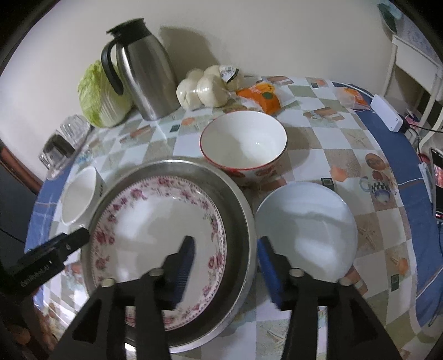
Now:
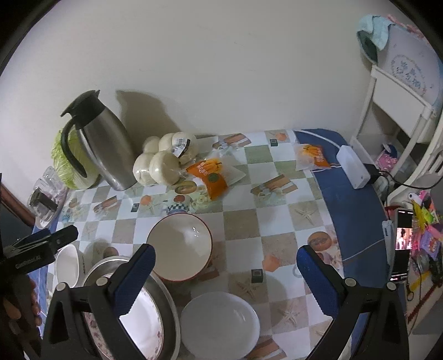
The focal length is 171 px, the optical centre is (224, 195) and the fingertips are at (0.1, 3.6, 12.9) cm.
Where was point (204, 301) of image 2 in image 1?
[288, 192]
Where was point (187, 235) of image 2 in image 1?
[252, 136]
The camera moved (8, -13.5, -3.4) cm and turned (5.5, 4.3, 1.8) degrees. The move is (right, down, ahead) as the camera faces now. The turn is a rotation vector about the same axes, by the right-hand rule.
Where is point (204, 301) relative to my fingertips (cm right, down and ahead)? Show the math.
Match in image 1: (288, 192)
Lens distortion: too large to triangulate
Depth by eye: about 21.4 cm
Right of the camera: about -3.0 cm
Down from the camera: about 15.6 cm
Offset = (right, down, depth) - fingertips = (-3.0, 15.6, 21.4) - (0.1, 3.6, 12.9) = (-3.1, 12.0, 8.5) cm
Between the fingers? no
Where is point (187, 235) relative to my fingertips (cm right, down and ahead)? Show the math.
Match in image 1: (252, 136)
Lens distortion: small
Without the rotation = (252, 136) rotated by (-5.5, -4.3, -1.8) degrees = (237, 154)
Shift in y = 154 - 235 = -81 px
Pixels from centre = 154 - 195 = -41 px
Depth = (focal length * move down - pixels from centre * move ahead) / shift = (171 * (-13.5) - (-41) * (-3.4)) / (-81) = (-2308.5 - 139.4) / (-81) = -2447.9 / (-81) = 30.2 cm
Right of the camera: about -6.8 cm
Down from the camera: about 7.4 cm
Offset = (right, down, depth) - fingertips = (-6.8, 7.4, 30.2) - (0.1, 3.6, 12.9) = (-6.9, 3.8, 17.3) cm
Between the fingers? no
